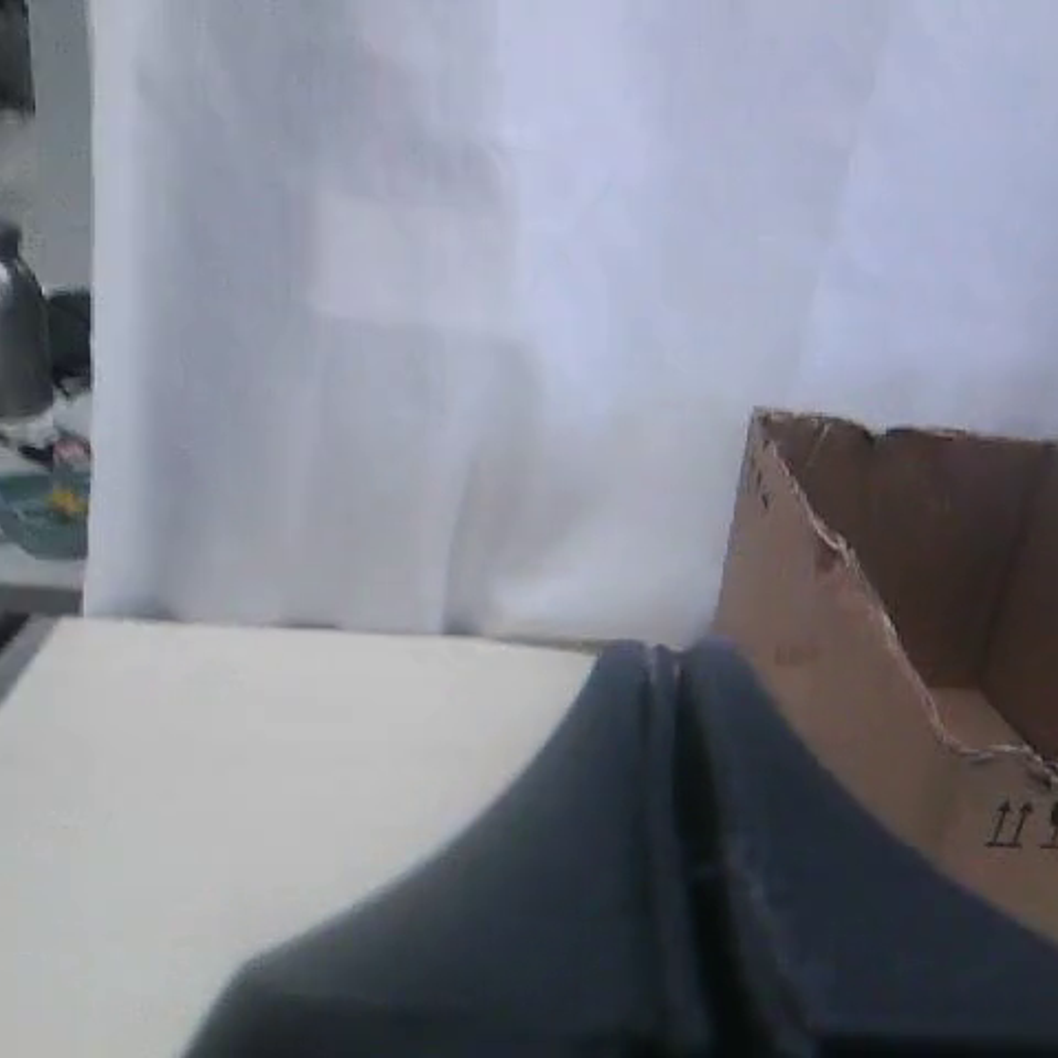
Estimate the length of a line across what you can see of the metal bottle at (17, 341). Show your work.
Real size ≈ 17.6 cm
Opposite edges: (17, 230), (17, 417)
Size in the image = 417 − 230 = 187 px
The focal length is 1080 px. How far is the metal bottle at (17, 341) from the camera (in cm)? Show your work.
Depth = focal length × real size / size in the image = 1080 × 17.6 / 187 = 101.6 cm
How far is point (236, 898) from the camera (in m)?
0.535
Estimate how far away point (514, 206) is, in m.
0.659
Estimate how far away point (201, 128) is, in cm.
62.6
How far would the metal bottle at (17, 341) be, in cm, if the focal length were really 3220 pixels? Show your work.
Depth = focal length × real size / size in the image = 3220 × 17.6 / 187 = 303.1 cm
